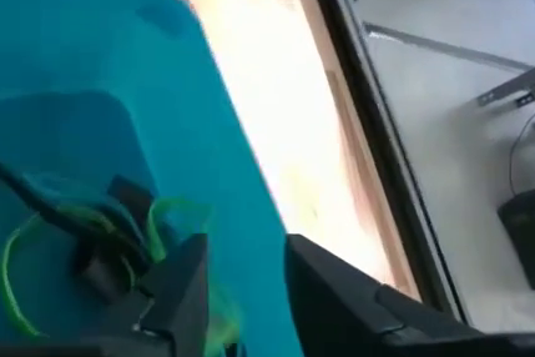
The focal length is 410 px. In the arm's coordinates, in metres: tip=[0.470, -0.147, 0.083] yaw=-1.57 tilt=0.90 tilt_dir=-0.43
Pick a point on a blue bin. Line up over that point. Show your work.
Blue bin: pixel (49, 74)
Going straight down, the gripper lands at: (143, 302)
Offset right in the image ≈ -0.059 m
Offset up in the image ≈ 0.093 m
Image right, in the arm's axes = (cos(yaw), sin(yaw)) = (cos(-1.57), sin(-1.57)) = (0.001, -1.000)
Image up, in the arm's axes = (-sin(yaw), cos(yaw)) = (1.000, 0.001)
Move = offset right · image right + offset up · image up = -0.059 · (0.001, -1.000) + 0.093 · (1.000, 0.001) = (0.093, 0.059) m
Target = tip + move = (0.470, -0.147) + (0.093, 0.059) = (0.563, -0.088) m
Length of the move = √(0.093² + 0.059²) = 0.110 m
Lined up to begin with (within 0.02 m)? 0.110 ≥ 0.02, so no
